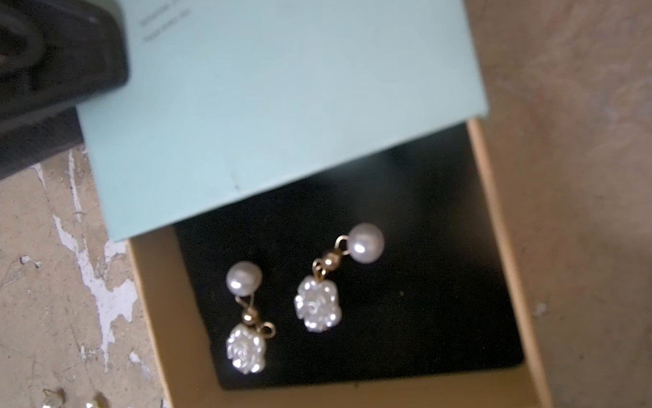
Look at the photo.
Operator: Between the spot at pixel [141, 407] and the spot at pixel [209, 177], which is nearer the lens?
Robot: The spot at pixel [209, 177].
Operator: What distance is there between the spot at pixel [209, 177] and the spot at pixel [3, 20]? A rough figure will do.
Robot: Approximately 5 cm.
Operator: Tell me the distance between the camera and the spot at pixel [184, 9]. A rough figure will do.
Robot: Approximately 8 cm.
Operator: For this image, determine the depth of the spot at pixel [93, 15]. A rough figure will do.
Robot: Approximately 8 cm.
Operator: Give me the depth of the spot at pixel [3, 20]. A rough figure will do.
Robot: Approximately 8 cm.
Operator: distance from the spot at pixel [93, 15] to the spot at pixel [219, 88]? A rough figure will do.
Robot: Approximately 3 cm.
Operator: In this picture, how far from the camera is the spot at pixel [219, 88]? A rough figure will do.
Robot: Approximately 7 cm.
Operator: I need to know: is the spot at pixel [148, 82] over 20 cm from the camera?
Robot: No.
